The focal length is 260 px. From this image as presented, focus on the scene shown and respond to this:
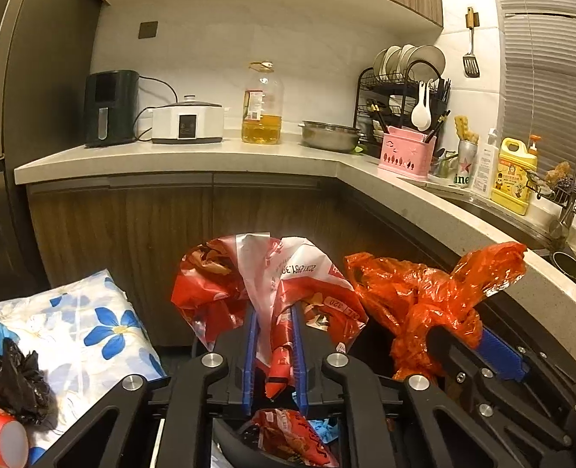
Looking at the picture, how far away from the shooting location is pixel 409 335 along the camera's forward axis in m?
0.137

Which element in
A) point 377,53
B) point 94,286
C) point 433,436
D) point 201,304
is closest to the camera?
point 433,436

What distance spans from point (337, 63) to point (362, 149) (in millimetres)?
463

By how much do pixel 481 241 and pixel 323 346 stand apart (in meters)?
0.317

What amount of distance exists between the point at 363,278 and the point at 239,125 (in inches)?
43.35

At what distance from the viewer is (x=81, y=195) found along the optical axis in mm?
566

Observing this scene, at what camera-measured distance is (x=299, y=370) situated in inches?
2.99

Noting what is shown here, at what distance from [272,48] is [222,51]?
0.760ft

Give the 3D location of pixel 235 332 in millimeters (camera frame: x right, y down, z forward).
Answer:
(-19, 37, 93)

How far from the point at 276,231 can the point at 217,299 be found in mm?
650

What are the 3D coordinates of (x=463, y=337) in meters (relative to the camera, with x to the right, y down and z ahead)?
(0.100, 0.057, 0.117)

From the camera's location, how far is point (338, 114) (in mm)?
1227

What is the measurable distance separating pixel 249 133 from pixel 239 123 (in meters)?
0.207

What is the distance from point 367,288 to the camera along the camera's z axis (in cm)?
18.6

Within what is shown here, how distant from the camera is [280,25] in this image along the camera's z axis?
3.169ft

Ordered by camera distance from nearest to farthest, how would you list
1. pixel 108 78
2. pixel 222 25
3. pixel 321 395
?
pixel 321 395
pixel 108 78
pixel 222 25

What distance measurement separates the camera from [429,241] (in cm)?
42.0

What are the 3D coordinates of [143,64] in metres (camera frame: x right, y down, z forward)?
(-0.631, -0.775, 0.874)

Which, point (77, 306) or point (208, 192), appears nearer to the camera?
point (77, 306)

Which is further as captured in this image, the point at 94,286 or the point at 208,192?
the point at 208,192

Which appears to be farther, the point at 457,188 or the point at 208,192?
the point at 457,188

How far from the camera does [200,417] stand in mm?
52

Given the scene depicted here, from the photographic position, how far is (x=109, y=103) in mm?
723
